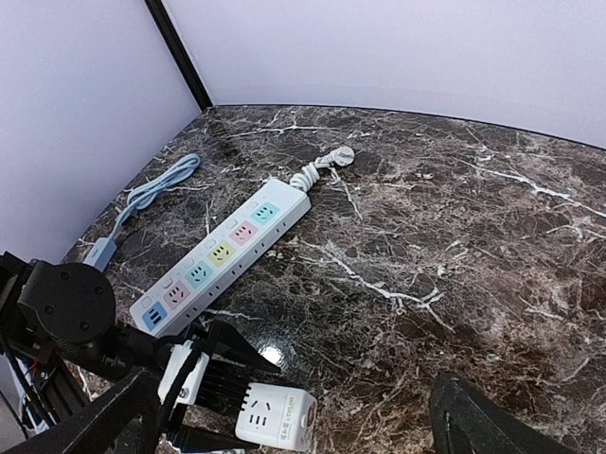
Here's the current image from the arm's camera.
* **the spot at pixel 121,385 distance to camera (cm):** 8
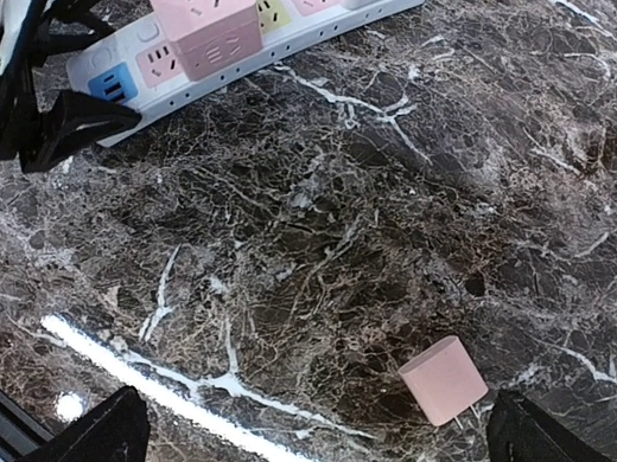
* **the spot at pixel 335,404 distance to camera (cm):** 25
